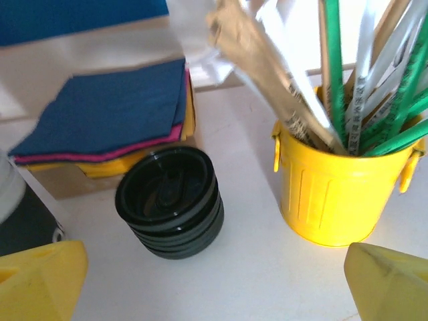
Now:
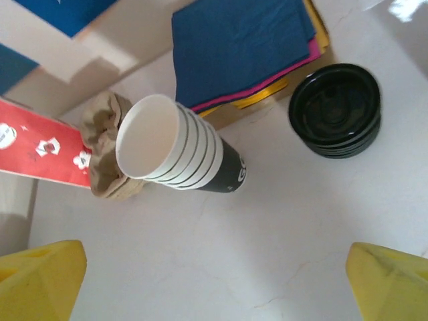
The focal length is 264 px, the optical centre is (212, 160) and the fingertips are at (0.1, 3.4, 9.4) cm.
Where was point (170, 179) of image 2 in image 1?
out of view
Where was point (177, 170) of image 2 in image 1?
out of view
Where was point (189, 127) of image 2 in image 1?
out of view
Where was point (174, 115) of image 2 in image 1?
out of view
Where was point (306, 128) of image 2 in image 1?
[137, 208]
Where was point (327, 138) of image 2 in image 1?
[150, 218]
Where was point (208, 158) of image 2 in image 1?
out of view
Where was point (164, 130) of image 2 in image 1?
out of view
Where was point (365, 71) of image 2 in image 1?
[207, 159]
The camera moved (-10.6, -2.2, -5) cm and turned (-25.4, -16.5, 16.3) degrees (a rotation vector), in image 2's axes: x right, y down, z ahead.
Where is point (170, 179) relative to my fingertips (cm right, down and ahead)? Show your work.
In image 1: out of view, so can't triangulate
Depth by eye ≈ 26.8 cm
Right of the camera = (x − centre x) × depth ÷ focal length = (170 − 212) × 26.8 ÷ 264 = -4.3 cm
Down from the camera = (y − centre y) × depth ÷ focal length = (179 − 160) × 26.8 ÷ 264 = 1.9 cm
From the fingertips = (right, down, depth) − fingertips = (-4.3, 1.9, 26.8) − (0.1, 3.4, 9.4) = (-4.4, -1.5, 17.4) cm
Between the fingers? no
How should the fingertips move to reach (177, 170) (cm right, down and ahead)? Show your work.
In image 1: out of view, so can't triangulate
Depth by eye ≈ 25.5 cm
Right of the camera = (x − centre x) × depth ÷ focal length = (177 − 212) × 25.5 ÷ 264 = -3.4 cm
Down from the camera = (y − centre y) × depth ÷ focal length = (170 − 160) × 25.5 ÷ 264 = 1.0 cm
From the fingertips = (right, down, depth) − fingertips = (-3.4, 1.0, 25.5) − (0.1, 3.4, 9.4) = (-3.5, -2.4, 16.1) cm
Between the fingers? no
